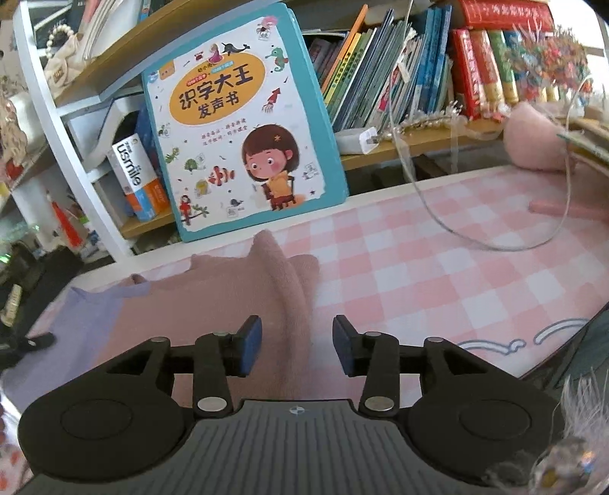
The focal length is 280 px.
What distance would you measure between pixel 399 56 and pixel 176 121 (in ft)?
1.049

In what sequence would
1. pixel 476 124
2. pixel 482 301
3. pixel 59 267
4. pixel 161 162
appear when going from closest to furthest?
pixel 482 301
pixel 476 124
pixel 161 162
pixel 59 267

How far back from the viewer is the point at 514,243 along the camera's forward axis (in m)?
0.174

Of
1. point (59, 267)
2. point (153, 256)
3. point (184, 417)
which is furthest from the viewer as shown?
point (59, 267)

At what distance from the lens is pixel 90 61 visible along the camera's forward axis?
0.923ft

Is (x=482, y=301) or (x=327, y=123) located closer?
(x=482, y=301)

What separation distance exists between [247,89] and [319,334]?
29.4 cm

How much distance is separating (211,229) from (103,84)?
14.42 inches

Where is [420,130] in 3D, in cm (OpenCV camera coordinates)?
(16.7, -16.6, 33.0)

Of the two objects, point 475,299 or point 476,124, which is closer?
point 475,299

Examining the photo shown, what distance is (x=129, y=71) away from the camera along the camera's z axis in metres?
0.371

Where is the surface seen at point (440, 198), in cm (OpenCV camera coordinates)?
(14.9, -5.7, 26.1)

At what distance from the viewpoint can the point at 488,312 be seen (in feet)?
0.465

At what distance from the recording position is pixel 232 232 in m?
0.367

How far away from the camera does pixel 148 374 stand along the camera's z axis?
2.50 inches

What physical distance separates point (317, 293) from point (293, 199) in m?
0.156

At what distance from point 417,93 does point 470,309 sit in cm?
31.9

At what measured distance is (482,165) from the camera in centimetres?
29.8

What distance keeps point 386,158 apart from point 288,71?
0.522 ft

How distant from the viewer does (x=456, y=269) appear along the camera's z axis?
18.1 cm

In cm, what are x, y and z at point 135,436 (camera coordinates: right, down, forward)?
(-3.2, 3.7, 4.2)

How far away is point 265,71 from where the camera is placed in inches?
11.52

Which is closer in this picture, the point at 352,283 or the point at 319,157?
the point at 352,283
